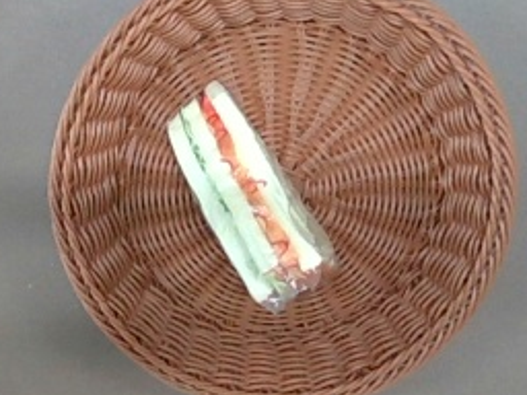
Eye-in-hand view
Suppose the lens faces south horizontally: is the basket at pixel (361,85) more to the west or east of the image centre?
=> west
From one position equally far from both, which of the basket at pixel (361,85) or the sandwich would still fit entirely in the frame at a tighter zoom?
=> the sandwich
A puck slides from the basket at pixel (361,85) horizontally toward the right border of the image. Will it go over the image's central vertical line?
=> no
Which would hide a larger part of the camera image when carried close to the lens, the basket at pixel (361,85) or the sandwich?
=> the basket
